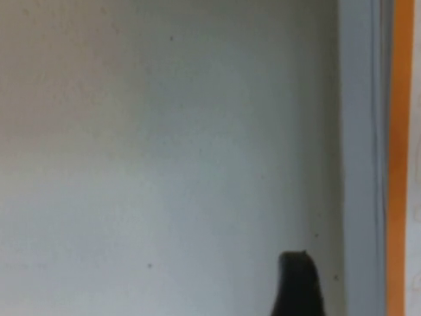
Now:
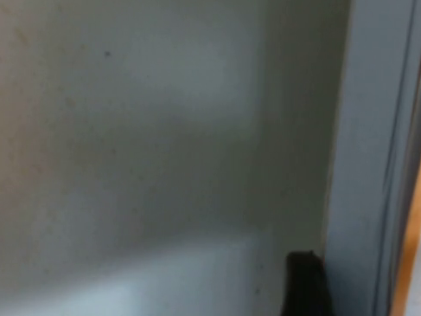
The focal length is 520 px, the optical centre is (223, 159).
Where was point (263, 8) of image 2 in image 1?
[300, 4]
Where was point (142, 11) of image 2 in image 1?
[199, 11]
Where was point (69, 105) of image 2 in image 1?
[150, 74]
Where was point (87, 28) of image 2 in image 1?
[160, 23]
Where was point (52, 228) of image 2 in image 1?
[141, 156]
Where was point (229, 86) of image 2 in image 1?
[274, 64]
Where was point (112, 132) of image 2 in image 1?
[181, 94]
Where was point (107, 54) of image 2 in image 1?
[175, 40]
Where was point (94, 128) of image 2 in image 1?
[167, 90]
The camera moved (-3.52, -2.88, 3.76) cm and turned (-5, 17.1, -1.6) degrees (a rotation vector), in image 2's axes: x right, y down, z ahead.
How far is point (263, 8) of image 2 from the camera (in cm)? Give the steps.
Same point in image 1: (300, 4)
Lens distortion: small
With the camera's turn undone = (300, 4) rotated by (5, -17.1, 1.6) degrees = (149, -47)
Parallax in x = 149 - 263 = -114 px
Pixels from centre = 149 - 223 = -74 px
Depth = (focal length × move right - pixels from centre × move ahead) / parallax = (520 × (-3.52) - (-74) × 3.76) / (-114) = (-1830.4 - (-278.24)) / (-114) = -1552.16 / (-114) = 13.6 cm
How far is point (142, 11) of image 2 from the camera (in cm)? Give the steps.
Same point in image 1: (199, 11)
Lens distortion: small
With the camera's turn undone = (199, 11) rotated by (5, -17.1, 1.6) degrees = (38, -54)
Parallax in x = 38 - 142 = -104 px
Pixels from centre = 38 - 223 = -185 px
Depth = (focal length × move right - pixels from centre × move ahead) / parallax = (520 × (-3.52) - (-185) × 3.76) / (-104) = (-1830.4 - (-695.6)) / (-104) = -1134.8 / (-104) = 10.9 cm
